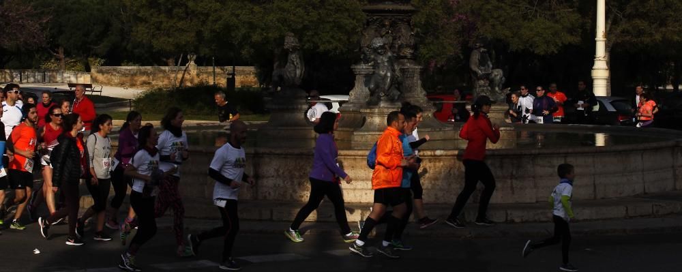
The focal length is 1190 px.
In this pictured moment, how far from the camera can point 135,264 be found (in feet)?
37.3

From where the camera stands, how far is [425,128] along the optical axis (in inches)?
761

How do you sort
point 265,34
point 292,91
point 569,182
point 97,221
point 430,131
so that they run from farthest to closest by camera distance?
1. point 265,34
2. point 292,91
3. point 430,131
4. point 97,221
5. point 569,182

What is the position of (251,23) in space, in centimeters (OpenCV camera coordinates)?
(-335, -421, 4444)

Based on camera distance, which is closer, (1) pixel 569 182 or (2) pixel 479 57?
(1) pixel 569 182

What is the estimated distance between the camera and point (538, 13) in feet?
153

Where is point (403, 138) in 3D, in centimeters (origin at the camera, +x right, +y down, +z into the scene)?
(66, 2, 1259)

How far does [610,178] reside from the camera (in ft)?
49.3

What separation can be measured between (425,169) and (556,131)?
883cm

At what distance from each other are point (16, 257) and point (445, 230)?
4680 mm

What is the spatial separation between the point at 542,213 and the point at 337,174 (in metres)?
3.01

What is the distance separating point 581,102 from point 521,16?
20647 millimetres

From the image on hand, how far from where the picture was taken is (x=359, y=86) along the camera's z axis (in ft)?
65.6

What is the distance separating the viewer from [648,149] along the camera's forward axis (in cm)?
1548

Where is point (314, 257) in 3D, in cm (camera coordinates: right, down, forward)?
(-26, 122, 1199)

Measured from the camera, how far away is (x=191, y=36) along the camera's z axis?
157 ft

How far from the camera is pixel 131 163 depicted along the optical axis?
38.3 feet

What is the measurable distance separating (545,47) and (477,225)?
3207 cm

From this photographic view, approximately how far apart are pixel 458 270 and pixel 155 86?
65068mm

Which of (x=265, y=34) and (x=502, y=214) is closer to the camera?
(x=502, y=214)

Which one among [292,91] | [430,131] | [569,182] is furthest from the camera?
[292,91]

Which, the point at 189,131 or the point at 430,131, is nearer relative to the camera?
the point at 430,131

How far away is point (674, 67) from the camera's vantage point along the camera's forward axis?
2472 inches
